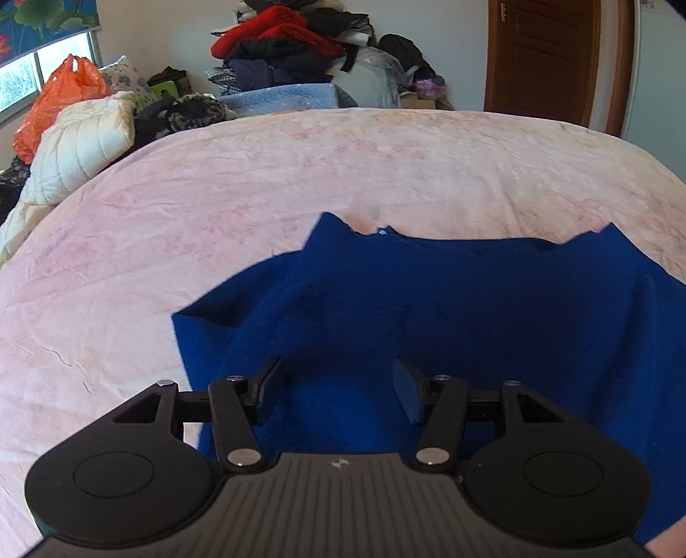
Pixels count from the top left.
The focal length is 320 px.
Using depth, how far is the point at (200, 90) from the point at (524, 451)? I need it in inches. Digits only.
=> 111.7
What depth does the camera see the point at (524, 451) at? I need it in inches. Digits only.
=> 2.2
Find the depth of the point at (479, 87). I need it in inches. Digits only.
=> 70.1
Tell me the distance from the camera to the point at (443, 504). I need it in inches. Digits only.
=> 1.8
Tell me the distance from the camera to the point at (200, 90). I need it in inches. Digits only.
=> 81.9
